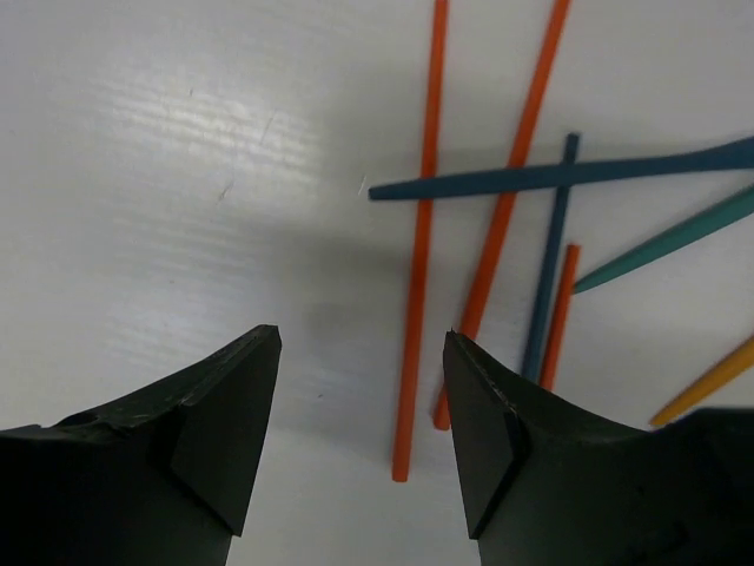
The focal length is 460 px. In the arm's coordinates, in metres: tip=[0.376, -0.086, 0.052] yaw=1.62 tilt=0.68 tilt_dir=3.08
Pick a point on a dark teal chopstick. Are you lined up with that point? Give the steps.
Dark teal chopstick: at (736, 206)
Going straight down, the gripper lands at: (354, 311)
Offset right in the picture ≈ 0.144 m
Offset up in the picture ≈ 0.043 m
Picture right, in the arm's axes = (cos(yaw), sin(yaw)) = (cos(1.62), sin(1.62)) = (-0.049, 0.999)
Picture up, in the arm's axes = (-sin(yaw), cos(yaw)) = (-0.999, -0.049)
Move = offset right × picture right + offset up × picture up = 0.144 × (-0.049, 0.999) + 0.043 × (-0.999, -0.049) = (-0.050, 0.142) m
New position = tip + move = (0.376, -0.086) + (-0.050, 0.142) = (0.326, 0.056) m
Distance to move = √((-0.050)² + 0.142²) = 0.151 m
Lined up (within 0.02 m)? 0.151 ≥ 0.02, so no
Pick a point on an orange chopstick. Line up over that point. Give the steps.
Orange chopstick: at (503, 206)
Going straight down, the gripper lands at: (354, 311)
Offset right in the picture ≈ 0.054 m
Offset up in the picture ≈ 0.041 m
Picture right, in the arm's axes = (cos(yaw), sin(yaw)) = (cos(1.62), sin(1.62)) = (-0.049, 0.999)
Picture up, in the arm's axes = (-sin(yaw), cos(yaw)) = (-0.999, -0.049)
Move = offset right × picture right + offset up × picture up = 0.054 × (-0.049, 0.999) + 0.041 × (-0.999, -0.049) = (-0.044, 0.052) m
New position = tip + move = (0.376, -0.086) + (-0.044, 0.052) = (0.332, -0.034) m
Distance to move = √((-0.044)² + 0.052²) = 0.068 m
Lined up to begin with (within 0.02 m)? 0.068 ≥ 0.02, so no
